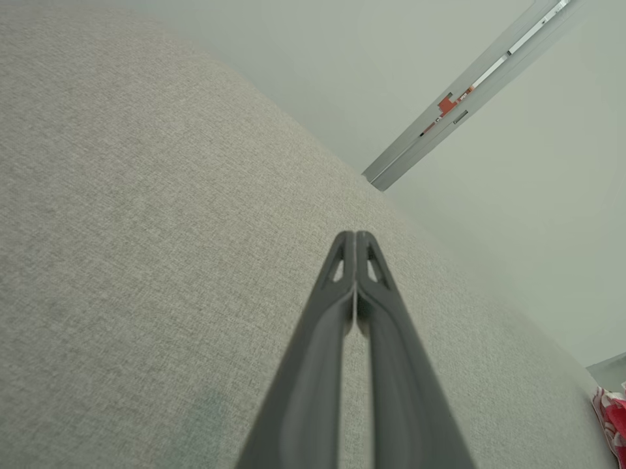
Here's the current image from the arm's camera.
- depth from camera for the spot at pixel (349, 66)
Measure in centimetres. Answer in JSON.
- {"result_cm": 62.8}
- What's the depth to the spot at pixel (27, 249) (centimetres)? Answer in JSON.
- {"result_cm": 15.6}
- Less than 8.2 cm between the lens and the spot at pixel (119, 344)? Answer in JSON.
- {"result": false}
